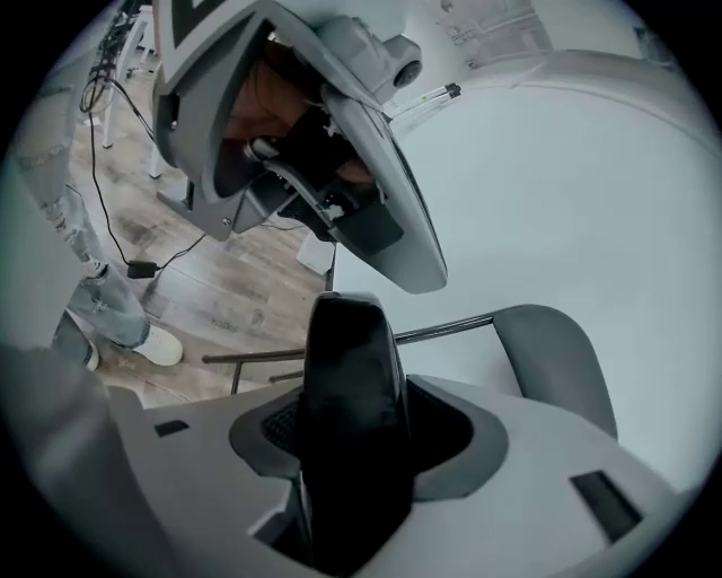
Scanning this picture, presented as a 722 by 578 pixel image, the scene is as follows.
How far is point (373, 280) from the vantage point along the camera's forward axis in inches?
27.91

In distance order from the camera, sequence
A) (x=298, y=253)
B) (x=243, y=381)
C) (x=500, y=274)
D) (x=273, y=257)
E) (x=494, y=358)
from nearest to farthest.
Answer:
(x=494, y=358)
(x=500, y=274)
(x=243, y=381)
(x=273, y=257)
(x=298, y=253)

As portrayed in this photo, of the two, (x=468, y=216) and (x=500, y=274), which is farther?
(x=468, y=216)

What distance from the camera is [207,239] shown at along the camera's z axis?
1.758 feet

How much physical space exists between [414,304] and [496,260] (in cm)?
28.1

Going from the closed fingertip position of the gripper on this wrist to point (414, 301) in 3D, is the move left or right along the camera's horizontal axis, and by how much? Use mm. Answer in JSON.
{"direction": "right", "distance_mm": 173}

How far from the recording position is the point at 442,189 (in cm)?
67.3

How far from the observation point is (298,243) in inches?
37.73

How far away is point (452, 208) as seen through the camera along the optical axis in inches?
22.82

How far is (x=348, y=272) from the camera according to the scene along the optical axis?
2.826ft

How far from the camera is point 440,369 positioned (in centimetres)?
41.1

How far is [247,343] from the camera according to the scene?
521 millimetres

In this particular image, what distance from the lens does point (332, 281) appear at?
92.9 centimetres

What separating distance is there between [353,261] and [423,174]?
628mm

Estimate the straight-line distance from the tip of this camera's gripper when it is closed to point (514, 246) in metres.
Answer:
0.532

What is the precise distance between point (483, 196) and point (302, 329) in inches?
35.59

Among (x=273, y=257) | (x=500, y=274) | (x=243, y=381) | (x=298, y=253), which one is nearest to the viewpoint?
(x=500, y=274)

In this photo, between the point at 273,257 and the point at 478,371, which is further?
the point at 273,257

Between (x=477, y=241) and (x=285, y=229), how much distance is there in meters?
0.959

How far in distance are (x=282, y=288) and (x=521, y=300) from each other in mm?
863

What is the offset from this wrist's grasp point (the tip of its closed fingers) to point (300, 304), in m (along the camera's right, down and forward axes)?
(-0.293, 0.016, 0.674)

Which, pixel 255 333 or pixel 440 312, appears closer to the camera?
pixel 440 312

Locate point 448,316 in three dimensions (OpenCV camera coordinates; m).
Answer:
(0.239, 0.076, 0.451)

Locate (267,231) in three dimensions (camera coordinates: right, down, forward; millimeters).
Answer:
(-510, -307, 814)

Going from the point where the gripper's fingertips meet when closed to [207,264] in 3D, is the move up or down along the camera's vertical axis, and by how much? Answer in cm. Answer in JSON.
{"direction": "up", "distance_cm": 14.7}

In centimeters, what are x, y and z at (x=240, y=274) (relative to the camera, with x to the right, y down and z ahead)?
(-50.3, -6.0, 60.9)

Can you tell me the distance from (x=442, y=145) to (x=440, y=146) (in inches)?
0.64
